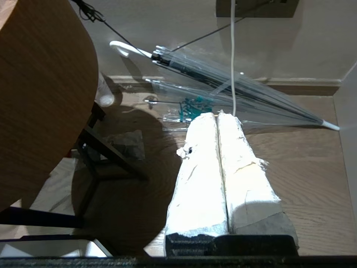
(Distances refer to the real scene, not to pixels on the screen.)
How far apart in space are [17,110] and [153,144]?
57.4 centimetres

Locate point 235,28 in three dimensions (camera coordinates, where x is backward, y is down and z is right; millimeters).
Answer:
(-577, -259, 141)

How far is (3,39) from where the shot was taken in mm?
205

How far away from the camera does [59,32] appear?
27.1cm

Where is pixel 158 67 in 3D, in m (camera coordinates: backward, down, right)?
(-0.716, -0.196, -0.057)

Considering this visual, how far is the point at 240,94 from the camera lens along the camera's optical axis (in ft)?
2.264

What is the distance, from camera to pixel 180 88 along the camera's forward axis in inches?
28.22

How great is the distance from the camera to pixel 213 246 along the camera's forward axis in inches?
2.50

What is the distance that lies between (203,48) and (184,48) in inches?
2.03

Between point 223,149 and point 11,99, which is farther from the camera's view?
point 11,99

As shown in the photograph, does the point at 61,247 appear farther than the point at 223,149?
Yes

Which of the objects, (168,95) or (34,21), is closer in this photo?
(34,21)

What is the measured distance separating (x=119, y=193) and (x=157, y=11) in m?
0.526

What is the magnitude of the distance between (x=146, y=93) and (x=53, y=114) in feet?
2.034

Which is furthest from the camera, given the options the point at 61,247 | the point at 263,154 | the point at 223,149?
the point at 263,154

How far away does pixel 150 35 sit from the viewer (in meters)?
0.635

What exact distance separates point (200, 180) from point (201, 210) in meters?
0.011

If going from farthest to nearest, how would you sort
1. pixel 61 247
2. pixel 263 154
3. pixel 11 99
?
pixel 263 154, pixel 61 247, pixel 11 99

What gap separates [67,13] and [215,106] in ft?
1.613

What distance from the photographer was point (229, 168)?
8.4cm

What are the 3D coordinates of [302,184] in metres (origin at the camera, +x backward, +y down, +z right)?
(-0.698, 0.153, 0.376)

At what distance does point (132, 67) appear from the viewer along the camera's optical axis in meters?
0.788

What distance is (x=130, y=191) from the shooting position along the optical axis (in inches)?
29.82
